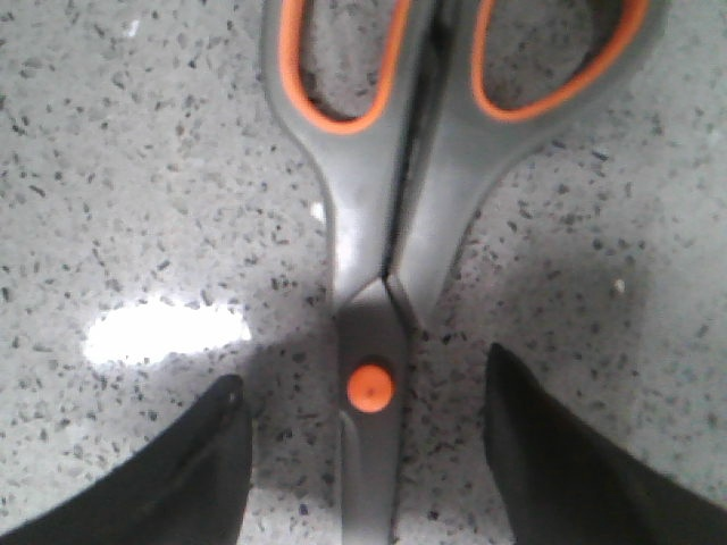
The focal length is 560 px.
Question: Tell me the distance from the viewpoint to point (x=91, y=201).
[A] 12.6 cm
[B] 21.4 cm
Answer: [A] 12.6 cm

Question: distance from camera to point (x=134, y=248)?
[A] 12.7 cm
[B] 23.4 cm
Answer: [A] 12.7 cm

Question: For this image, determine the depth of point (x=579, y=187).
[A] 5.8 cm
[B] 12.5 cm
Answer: [B] 12.5 cm

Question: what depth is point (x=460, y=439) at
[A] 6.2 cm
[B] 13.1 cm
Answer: [B] 13.1 cm

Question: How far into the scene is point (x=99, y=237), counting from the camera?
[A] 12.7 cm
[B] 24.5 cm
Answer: [A] 12.7 cm

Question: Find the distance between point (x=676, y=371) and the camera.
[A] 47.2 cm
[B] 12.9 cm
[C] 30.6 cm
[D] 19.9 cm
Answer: [B] 12.9 cm

